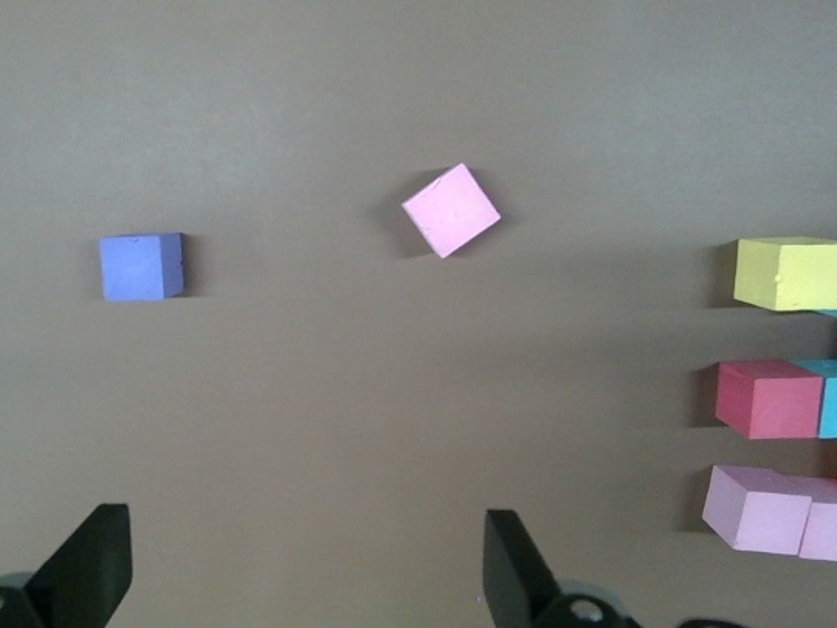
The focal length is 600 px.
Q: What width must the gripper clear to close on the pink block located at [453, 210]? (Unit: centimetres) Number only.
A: 6.3
